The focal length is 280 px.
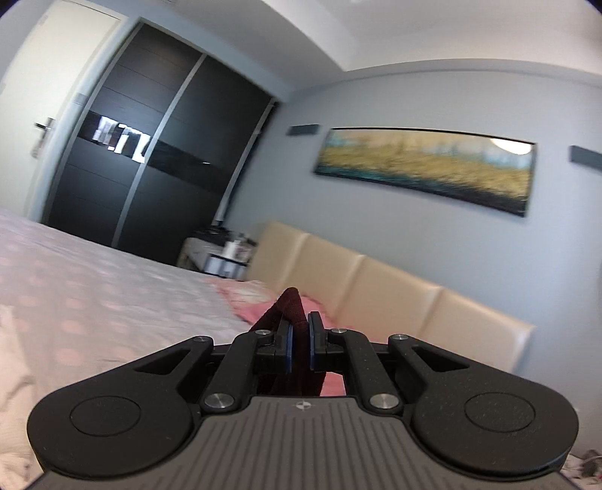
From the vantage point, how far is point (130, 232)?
2.224 metres

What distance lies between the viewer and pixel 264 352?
0.309 ft

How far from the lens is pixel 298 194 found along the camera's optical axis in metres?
2.140

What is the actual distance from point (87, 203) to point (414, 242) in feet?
8.332

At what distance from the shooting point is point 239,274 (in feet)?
7.207

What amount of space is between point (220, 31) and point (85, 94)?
52.77 inches

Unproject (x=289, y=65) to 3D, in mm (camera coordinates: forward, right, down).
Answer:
(2244, -122, -1760)

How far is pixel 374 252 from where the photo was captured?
5.012 feet

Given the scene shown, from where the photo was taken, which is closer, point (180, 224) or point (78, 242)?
point (78, 242)

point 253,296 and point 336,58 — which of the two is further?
point 336,58

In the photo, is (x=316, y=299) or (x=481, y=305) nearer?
(x=481, y=305)

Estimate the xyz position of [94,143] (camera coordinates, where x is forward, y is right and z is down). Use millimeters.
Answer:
(1789, -1795, -935)

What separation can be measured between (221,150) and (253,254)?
1192 millimetres

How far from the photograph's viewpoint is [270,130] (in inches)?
108.39

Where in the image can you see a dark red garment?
(292, 305)

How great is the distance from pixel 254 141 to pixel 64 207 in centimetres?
201.2

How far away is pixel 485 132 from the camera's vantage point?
1172mm

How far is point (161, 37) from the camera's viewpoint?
1.791m
